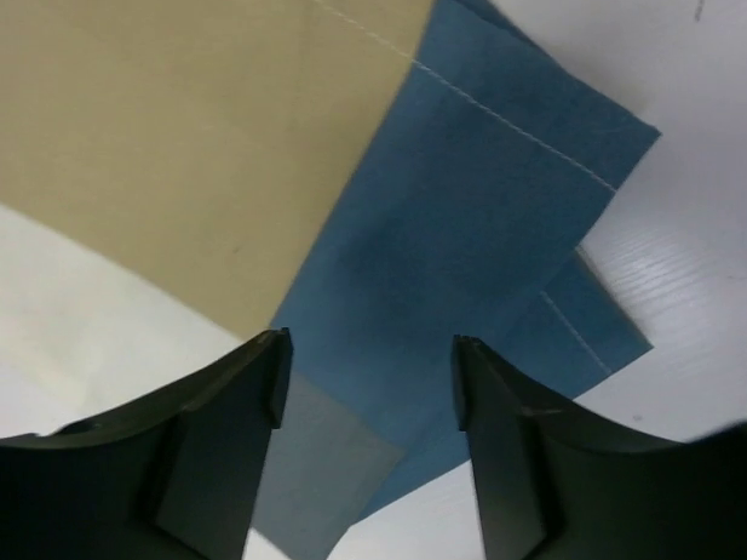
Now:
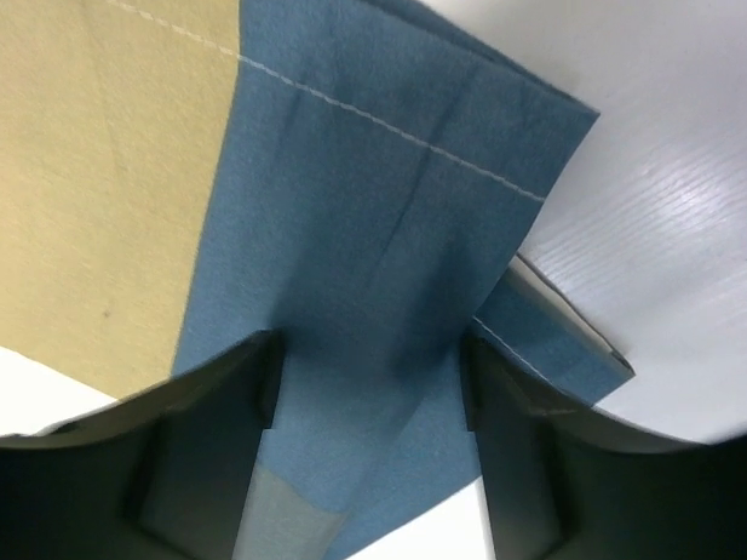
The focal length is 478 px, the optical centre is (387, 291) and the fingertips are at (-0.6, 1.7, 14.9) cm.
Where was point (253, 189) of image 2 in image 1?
[395, 158]
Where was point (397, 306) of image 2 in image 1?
[489, 267]
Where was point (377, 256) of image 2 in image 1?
[481, 223]
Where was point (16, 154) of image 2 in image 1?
[209, 106]
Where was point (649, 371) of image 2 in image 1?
[662, 349]
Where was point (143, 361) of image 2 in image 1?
[257, 296]
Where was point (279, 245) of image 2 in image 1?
[402, 206]
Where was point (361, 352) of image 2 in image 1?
[453, 303]
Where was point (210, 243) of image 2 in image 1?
[347, 198]
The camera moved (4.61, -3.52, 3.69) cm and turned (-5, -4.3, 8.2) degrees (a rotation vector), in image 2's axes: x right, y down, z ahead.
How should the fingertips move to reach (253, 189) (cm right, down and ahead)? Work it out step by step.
In image 1: (395, 158)
Lens distortion: small
With the camera's turn undone = (395, 158) rotated by (5, 4.3, -8.2) degrees = (409, 109)
Parallax in x = 409 − 253 = 156 px
Pixels from centre = 409 − 387 = 22 px
Depth = (focal length × move right − pixels from centre × move ahead) ÷ parallax = (478 × 4.61 − 22 × 3.69) ÷ 156 = (2203.58 − 81.18) ÷ 156 = 2122.4 ÷ 156 = 13.6 cm
Right of the camera = (x − centre x) × depth ÷ focal length = (253 − 387) × 13.6 ÷ 478 = -3.8 cm
Down from the camera = (y − centre y) × depth ÷ focal length = (189 − 291) × 13.6 ÷ 478 = -2.9 cm
From the fingertips = (right, down, depth) − fingertips = (-3.8, -2.9, 13.6) − (-0.6, 1.7, 14.9) = (-3.2, -4.6, -1.3) cm
Between the fingers? no
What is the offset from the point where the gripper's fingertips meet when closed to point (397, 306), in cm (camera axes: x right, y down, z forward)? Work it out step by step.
In image 1: (489, 267)
Lens distortion: small
With the camera's turn undone = (489, 267) rotated by (5, 4.3, -8.2) degrees = (521, 207)
Parallax in x = 521 − 397 = 124 px
Pixels from centre = 521 − 387 = 134 px
Depth = (focal length × move right − pixels from centre × move ahead) ÷ parallax = (478 × 4.61 − 134 × 3.69) ÷ 124 = (2203.58 − 494.46) ÷ 124 = 1709.12 ÷ 124 = 13.8 cm
Right of the camera = (x − centre x) × depth ÷ focal length = (397 − 387) × 13.8 ÷ 478 = 0.3 cm
Down from the camera = (y − centre y) × depth ÷ focal length = (306 − 291) × 13.8 ÷ 478 = 0.4 cm
From the fingertips = (right, down, depth) − fingertips = (0.3, 0.4, 13.8) − (-0.6, 1.7, 14.9) = (0.9, -1.3, -1.1) cm
Between the fingers? maybe
